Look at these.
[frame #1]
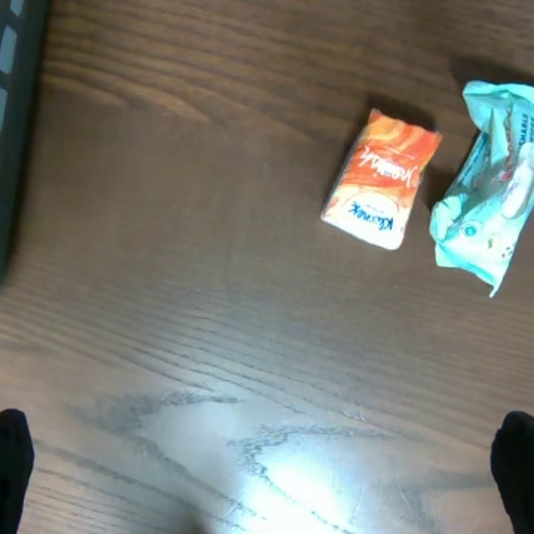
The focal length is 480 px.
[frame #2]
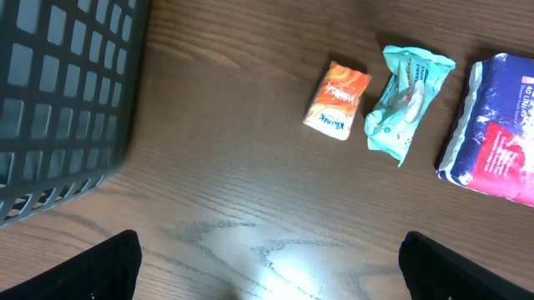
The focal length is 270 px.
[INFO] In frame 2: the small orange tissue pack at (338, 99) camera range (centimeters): 28
